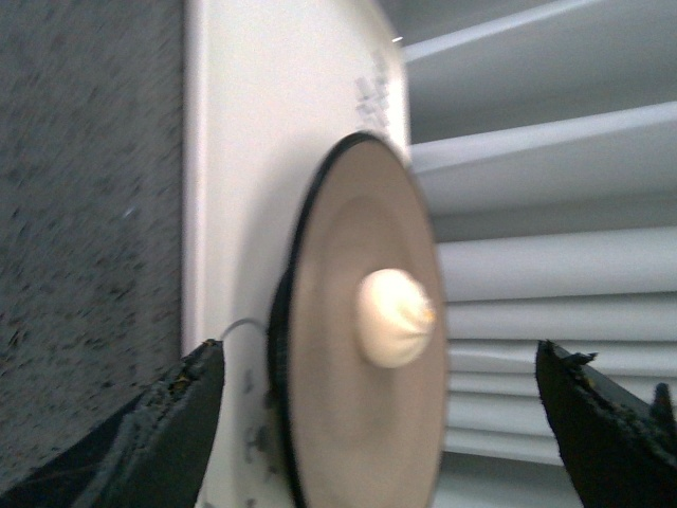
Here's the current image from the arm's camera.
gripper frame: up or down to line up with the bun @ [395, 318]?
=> In the tool frame, the vertical direction toward the bun @ [395, 318] is down.
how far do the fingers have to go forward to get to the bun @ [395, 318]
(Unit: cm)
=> Around 11.0 centimeters forward.
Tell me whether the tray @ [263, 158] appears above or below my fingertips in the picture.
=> In the picture, the tray @ [263, 158] is above the fingertips.
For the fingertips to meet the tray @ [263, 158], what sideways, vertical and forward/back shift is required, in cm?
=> The move is 4.8 centimeters left, 0.5 centimeters up and 14.2 centimeters forward.
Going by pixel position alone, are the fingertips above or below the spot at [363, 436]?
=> The fingertips appear above the spot at [363, 436] in the shot.
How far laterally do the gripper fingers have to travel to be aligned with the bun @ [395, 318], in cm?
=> That's 2.3 centimeters right.
